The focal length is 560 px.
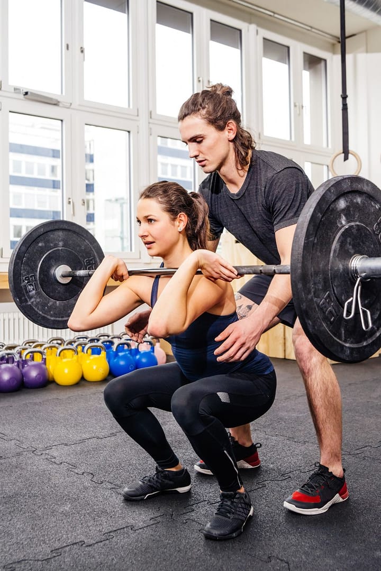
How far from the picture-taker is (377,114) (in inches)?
243

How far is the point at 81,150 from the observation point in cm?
467

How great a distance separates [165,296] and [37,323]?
81 centimetres

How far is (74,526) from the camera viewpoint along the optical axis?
1530mm

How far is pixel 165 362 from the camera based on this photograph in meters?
4.20

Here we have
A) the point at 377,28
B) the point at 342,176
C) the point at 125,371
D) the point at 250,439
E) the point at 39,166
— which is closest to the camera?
the point at 342,176

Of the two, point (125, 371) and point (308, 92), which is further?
point (308, 92)

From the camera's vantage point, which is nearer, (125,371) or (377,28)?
(125,371)

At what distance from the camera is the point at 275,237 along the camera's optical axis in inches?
71.2

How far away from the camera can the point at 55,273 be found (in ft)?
6.93

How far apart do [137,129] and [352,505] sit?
4013 mm

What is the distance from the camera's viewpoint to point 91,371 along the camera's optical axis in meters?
3.71

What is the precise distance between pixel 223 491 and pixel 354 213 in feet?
2.75

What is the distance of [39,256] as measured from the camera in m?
2.09

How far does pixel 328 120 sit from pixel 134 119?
8.60 ft

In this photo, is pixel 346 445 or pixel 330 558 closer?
pixel 330 558

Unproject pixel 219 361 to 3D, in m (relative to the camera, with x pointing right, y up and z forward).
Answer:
(0.08, -0.21, 1.56)

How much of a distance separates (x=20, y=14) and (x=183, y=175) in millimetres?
1915

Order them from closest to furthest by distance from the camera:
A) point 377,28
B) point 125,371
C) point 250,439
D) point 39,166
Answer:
point 250,439, point 125,371, point 39,166, point 377,28

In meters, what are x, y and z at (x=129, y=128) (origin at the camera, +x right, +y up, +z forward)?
(-0.53, 1.39, 4.95)

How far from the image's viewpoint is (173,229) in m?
1.64

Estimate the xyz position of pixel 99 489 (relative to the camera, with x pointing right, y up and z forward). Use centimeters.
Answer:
(-30, -66, 181)

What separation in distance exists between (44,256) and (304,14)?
192 inches
